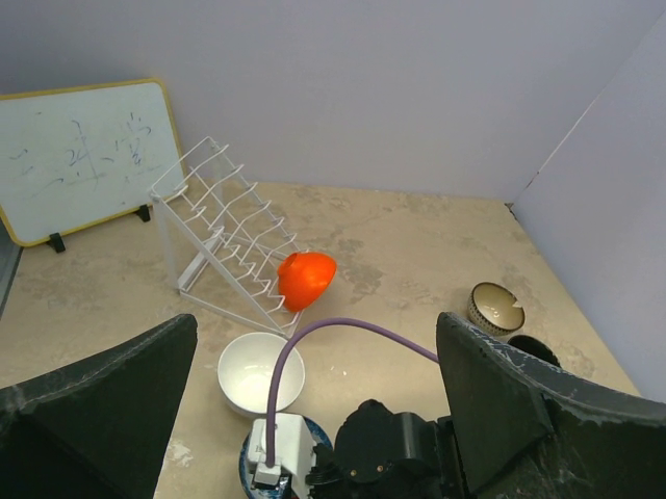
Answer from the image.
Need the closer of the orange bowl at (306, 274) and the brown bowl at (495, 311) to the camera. The orange bowl
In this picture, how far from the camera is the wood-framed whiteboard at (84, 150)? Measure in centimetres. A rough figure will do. ~64 centimetres
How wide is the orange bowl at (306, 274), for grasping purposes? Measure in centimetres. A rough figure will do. ~9 centimetres
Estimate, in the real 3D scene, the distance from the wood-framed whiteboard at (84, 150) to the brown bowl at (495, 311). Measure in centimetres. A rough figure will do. ~80 centimetres
